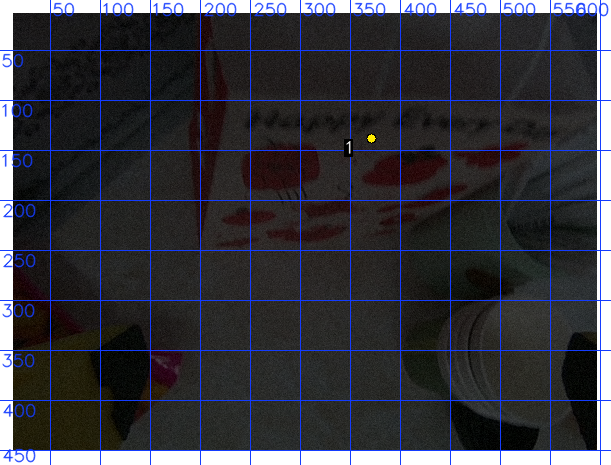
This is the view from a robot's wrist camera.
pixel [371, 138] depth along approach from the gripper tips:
15 centimetres
